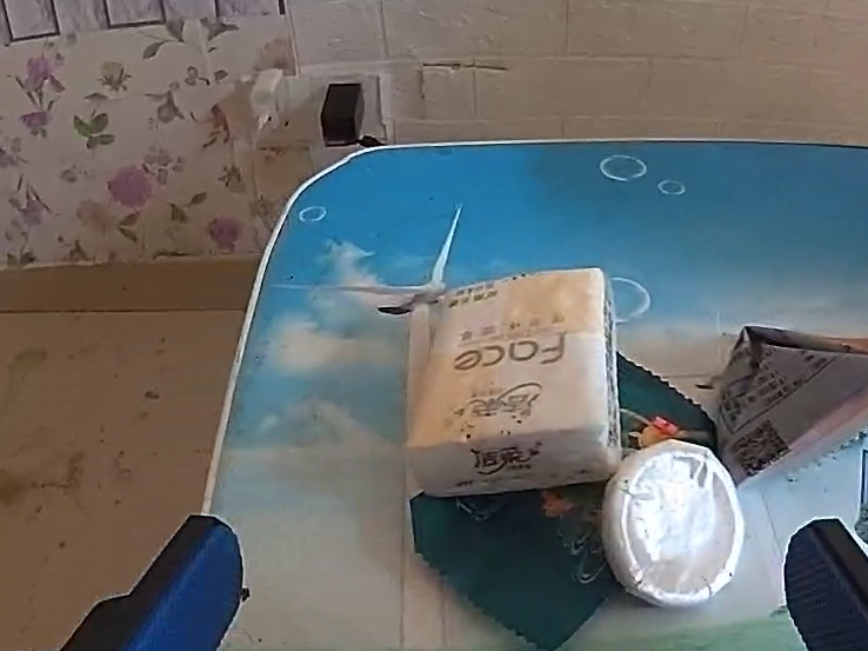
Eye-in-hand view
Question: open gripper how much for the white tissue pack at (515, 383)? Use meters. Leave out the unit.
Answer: 0.051

